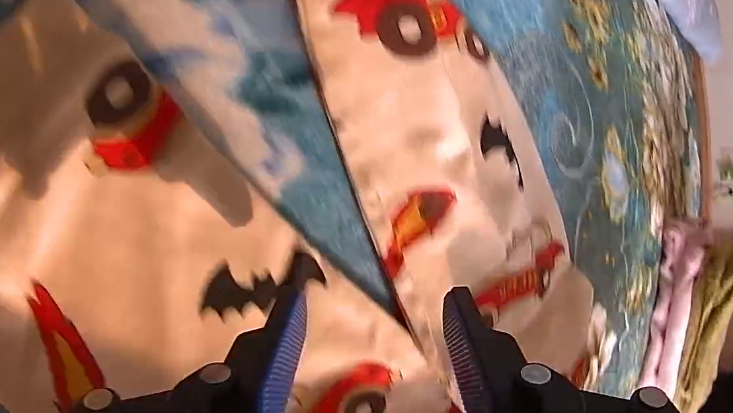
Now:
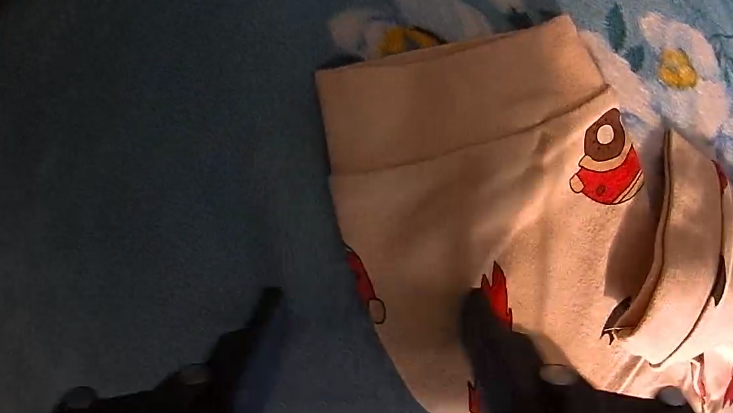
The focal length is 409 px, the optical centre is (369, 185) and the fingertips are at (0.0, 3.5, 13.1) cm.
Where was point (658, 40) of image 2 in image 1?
out of view
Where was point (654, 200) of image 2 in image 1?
[218, 142]
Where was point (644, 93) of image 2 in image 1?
[199, 17]
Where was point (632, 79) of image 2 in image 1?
[180, 7]
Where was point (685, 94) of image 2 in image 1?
out of view
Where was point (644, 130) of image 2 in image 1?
[196, 66]
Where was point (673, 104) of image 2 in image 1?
[252, 13]
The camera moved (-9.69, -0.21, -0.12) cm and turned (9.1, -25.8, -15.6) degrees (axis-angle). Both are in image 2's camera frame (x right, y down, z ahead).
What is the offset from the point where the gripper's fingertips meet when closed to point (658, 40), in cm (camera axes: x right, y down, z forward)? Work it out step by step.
Same point in image 1: out of view, so can't triangulate
Depth ≈ 14.0 cm
Right of the camera ≈ 12.9 cm
Down from the camera ≈ -6.5 cm
Offset = (right, down, depth) - fingertips = (12.9, -6.5, 14.0) - (0.0, 3.5, 13.1) = (12.9, -10.0, 0.9) cm
If I closed now, would that point be between the fingertips? no
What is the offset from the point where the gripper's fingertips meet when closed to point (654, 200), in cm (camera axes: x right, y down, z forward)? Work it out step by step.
Same point in image 1: (218, 142)
Lens distortion: too large to triangulate
Depth ≈ 13.6 cm
Right of the camera ≈ 11.5 cm
Down from the camera ≈ 0.6 cm
Offset = (right, down, depth) - fingertips = (11.5, 0.6, 13.6) - (0.0, 3.5, 13.1) = (11.5, -2.9, 0.5) cm
If I closed now, would that point be between the fingertips? no
